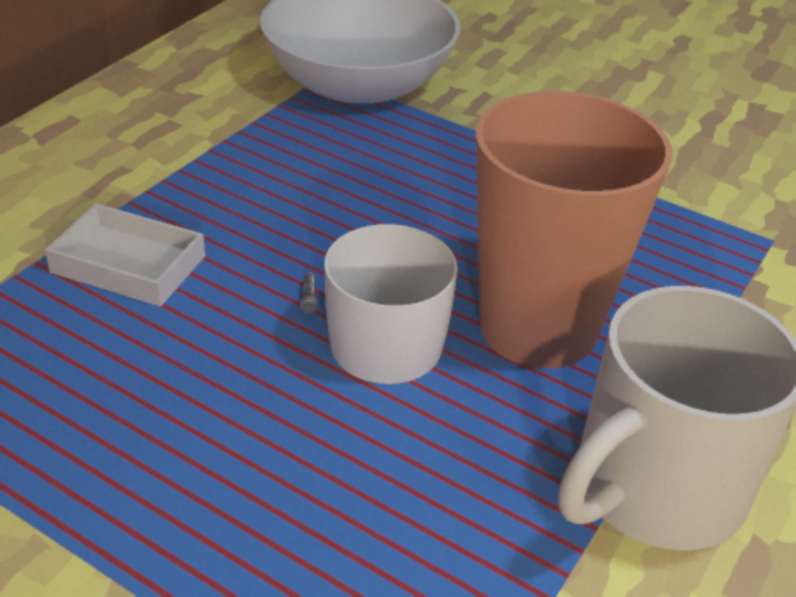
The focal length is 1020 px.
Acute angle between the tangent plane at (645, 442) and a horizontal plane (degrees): 90
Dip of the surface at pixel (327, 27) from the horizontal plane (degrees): 50
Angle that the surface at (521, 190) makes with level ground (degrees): 84
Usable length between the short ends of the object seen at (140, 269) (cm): 6.3
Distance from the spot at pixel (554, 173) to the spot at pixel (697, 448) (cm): 17.7
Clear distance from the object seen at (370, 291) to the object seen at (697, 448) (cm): 8.0
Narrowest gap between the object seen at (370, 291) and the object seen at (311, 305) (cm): 1.3
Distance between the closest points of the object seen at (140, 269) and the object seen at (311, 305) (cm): 6.0
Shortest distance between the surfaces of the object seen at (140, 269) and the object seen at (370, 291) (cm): 8.8
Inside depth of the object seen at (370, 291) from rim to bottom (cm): 4.8
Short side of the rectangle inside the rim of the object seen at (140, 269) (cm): 4.2
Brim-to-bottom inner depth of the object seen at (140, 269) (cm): 1.3
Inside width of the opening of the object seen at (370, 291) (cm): 6.1
